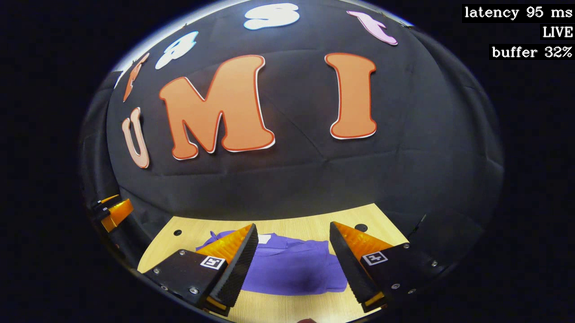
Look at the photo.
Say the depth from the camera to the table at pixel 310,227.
53.7 centimeters
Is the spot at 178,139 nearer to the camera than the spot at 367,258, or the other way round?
the spot at 367,258
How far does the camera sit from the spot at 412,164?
45.6 centimeters
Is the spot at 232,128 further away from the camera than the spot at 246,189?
no
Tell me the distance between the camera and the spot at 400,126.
37.8 centimeters
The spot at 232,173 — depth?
43.6 centimeters
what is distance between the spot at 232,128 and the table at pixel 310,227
49.9 centimeters
